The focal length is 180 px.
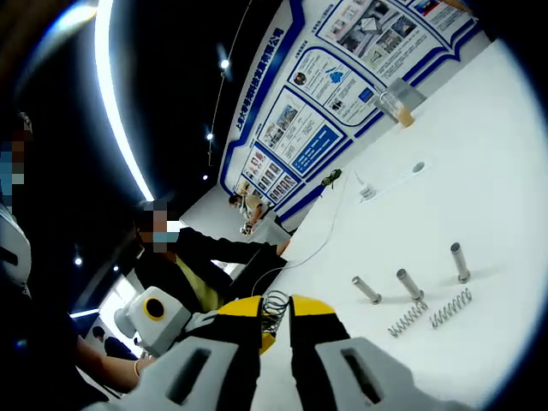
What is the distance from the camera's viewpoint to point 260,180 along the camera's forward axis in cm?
376.3

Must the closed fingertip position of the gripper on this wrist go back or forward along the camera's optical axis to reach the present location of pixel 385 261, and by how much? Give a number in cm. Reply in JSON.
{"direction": "forward", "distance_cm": 12.6}

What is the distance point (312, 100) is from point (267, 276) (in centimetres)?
215.3

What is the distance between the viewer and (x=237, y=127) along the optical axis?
301.8 centimetres

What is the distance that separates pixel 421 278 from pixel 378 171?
18.58 inches

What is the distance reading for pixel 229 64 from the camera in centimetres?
201.3

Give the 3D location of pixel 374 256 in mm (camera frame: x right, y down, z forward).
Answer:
(178, 82, 288)

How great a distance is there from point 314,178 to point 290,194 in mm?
775

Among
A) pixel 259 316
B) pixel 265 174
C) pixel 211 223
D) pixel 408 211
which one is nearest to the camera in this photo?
pixel 259 316

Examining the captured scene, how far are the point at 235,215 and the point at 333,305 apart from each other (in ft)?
16.161

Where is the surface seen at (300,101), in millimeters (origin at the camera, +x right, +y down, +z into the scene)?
(311, -1450, 2041)

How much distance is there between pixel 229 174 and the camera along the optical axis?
4.323 metres

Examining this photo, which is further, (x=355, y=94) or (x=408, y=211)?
(x=355, y=94)

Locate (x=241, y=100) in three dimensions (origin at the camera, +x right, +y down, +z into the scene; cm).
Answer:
(-59.5, -182.0, 251.1)

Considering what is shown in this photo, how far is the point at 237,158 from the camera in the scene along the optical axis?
12.098 feet

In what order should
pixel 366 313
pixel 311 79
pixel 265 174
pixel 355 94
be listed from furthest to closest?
pixel 265 174 → pixel 311 79 → pixel 355 94 → pixel 366 313

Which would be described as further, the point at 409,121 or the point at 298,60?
the point at 298,60

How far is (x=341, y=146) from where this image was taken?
87.70 inches

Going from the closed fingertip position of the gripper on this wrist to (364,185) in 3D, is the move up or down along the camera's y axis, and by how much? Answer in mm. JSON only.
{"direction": "up", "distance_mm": 136}

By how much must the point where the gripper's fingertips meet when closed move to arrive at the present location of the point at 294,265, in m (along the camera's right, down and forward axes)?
(0.053, 0.124, 0.469)

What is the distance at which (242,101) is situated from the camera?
98.74 inches

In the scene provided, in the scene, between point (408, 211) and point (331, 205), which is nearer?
point (408, 211)

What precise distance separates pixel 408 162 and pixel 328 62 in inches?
73.73

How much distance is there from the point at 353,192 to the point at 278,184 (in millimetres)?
2968

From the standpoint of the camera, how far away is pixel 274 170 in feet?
10.898

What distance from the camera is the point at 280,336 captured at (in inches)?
12.50

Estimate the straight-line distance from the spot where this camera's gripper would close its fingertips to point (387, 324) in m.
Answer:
0.157
